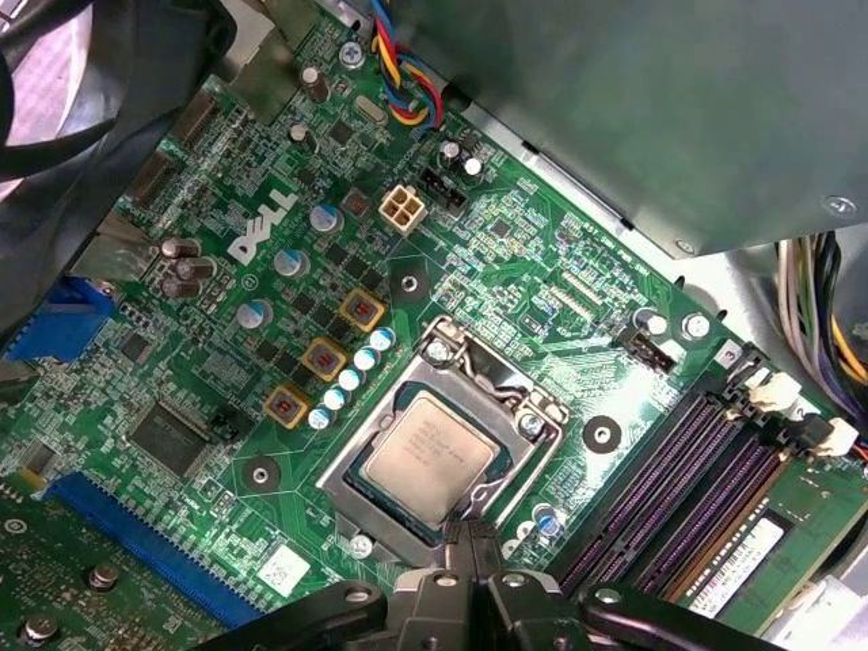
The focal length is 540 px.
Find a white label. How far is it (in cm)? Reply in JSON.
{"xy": [281, 573], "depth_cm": 16.8}
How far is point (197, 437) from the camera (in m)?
0.17
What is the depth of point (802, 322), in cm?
16.1
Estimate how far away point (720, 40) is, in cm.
8.3
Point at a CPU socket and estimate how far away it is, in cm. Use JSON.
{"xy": [463, 419], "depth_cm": 16.1}
